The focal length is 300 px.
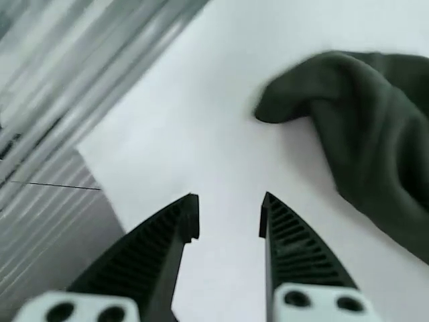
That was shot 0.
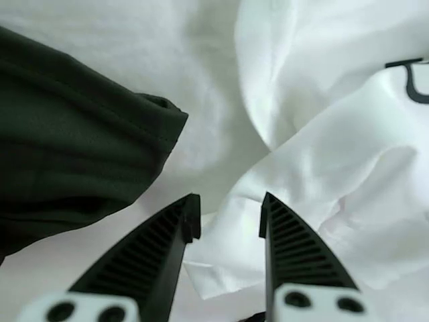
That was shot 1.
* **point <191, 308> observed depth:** 23.6 cm
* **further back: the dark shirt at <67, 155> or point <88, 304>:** the dark shirt at <67, 155>
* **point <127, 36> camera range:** 11.7 cm
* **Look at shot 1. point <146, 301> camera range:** 7.7 cm
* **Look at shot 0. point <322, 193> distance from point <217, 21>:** 16.7 cm
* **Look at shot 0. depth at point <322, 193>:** 20.4 cm
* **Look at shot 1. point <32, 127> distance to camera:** 12.2 cm
